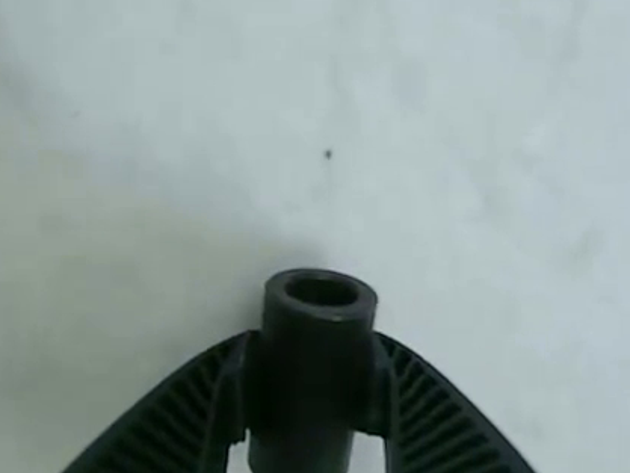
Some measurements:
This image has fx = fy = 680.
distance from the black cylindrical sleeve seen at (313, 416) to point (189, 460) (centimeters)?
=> 2.5cm
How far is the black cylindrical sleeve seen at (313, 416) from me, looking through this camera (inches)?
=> 4.5in
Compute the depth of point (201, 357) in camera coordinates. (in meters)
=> 0.116m
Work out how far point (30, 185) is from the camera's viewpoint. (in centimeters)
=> 12.0cm
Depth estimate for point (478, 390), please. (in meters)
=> 0.128m
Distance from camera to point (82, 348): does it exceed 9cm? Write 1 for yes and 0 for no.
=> 1
